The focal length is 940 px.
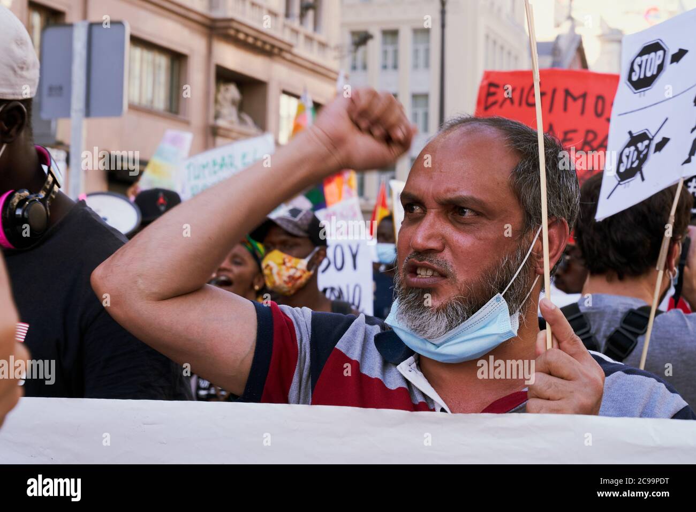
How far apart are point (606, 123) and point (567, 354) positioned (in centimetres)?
380

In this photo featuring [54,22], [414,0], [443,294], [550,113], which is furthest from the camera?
[414,0]

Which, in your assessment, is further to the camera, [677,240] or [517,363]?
[677,240]

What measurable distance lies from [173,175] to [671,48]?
696 centimetres

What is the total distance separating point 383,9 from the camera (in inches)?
1847

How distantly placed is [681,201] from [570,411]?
1.62 metres

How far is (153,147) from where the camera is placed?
20.5m

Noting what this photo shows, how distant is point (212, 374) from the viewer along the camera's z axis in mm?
2234

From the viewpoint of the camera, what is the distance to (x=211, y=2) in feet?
76.9

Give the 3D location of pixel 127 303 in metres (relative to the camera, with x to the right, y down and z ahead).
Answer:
(-0.50, 0.11, 2.13)

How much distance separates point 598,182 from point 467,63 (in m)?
41.9

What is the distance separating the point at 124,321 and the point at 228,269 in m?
3.42

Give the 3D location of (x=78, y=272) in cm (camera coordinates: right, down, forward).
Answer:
(-68, 4, 236)

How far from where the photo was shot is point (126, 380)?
229 cm

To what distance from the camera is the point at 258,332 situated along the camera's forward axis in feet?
7.42

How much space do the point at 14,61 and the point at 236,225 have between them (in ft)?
2.21

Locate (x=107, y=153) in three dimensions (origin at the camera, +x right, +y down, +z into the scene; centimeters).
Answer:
(-380, -161, 1480)

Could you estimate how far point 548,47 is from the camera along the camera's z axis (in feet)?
71.2

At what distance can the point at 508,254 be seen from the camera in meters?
2.35

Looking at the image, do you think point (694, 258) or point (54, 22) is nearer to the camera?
point (694, 258)

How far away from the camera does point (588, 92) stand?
214 inches

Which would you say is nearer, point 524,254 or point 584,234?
point 524,254

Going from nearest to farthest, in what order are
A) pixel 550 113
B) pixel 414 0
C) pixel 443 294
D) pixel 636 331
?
pixel 443 294 → pixel 636 331 → pixel 550 113 → pixel 414 0
